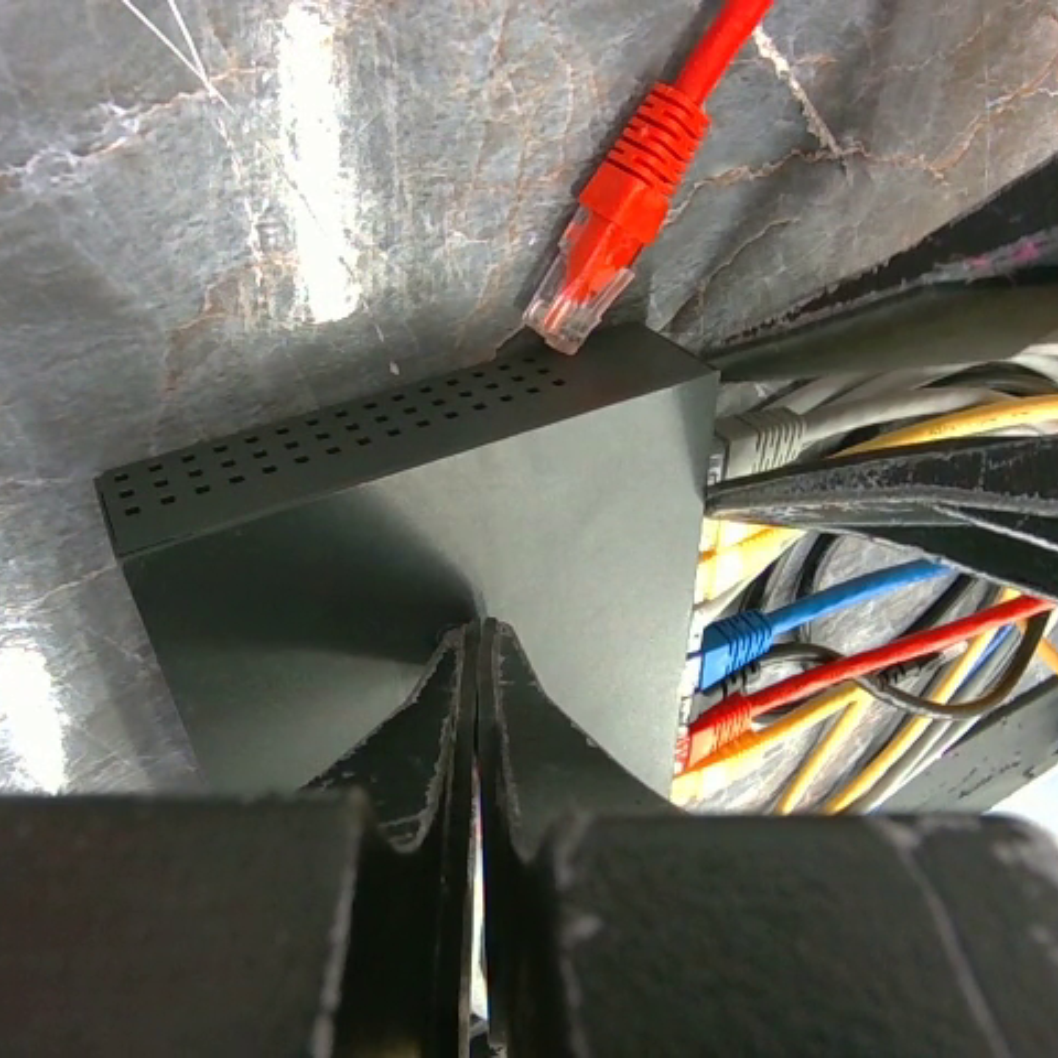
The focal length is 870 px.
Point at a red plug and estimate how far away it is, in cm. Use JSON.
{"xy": [622, 203], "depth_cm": 13.8}
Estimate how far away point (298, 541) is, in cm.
12.4
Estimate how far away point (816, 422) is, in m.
0.19
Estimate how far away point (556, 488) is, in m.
0.14
